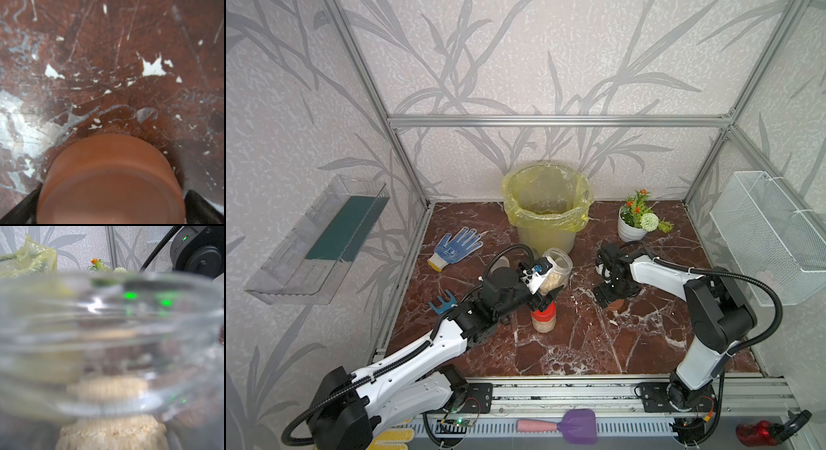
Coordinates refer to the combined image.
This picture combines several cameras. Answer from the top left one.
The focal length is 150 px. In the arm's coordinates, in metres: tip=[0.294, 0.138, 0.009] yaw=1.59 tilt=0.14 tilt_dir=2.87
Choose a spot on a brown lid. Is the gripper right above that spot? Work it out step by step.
Brown lid: pixel (111, 176)
Spot straight below the gripper: (112, 196)
Offset right in the image: about -0.001 m
Offset up in the image: about 0.031 m
Image right, in the arm's axes = (cos(yaw), sin(yaw)) = (cos(1.59), sin(1.59)) = (-0.019, 1.000)
Image up, in the arm's axes = (-sin(yaw), cos(yaw)) = (-1.000, -0.019)
Move = offset right * image right + offset up * image up = -0.001 * (-0.019, 1.000) + 0.031 * (-1.000, -0.019) = (-0.031, -0.002) m
Goal = tip + move = (0.294, 0.138) + (-0.031, -0.002) = (0.263, 0.136) m
Distance to move = sqrt((-0.031)^2 + (-0.002)^2) = 0.031 m
Lined up (within 0.02 m)? 0.031 >= 0.02, so no
